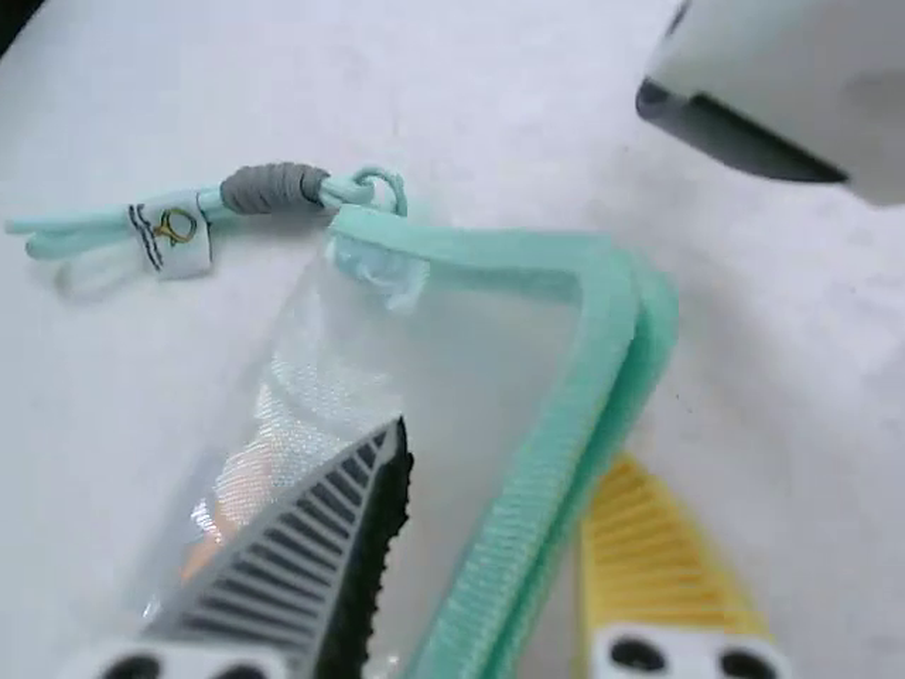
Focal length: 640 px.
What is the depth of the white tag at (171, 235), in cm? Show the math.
Physical size: about 3.0 cm
Edge pixels: (161, 197), (183, 277)
Size in pixels = sqrt((183 - 161)^2 + (277 - 197)^2) = 83 px
Depth = focal length * physical size / size in pixels = 640 * 3.0 / 83 = 23.1 cm
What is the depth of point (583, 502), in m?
0.109
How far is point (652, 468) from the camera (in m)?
0.159
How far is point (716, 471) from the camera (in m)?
0.154
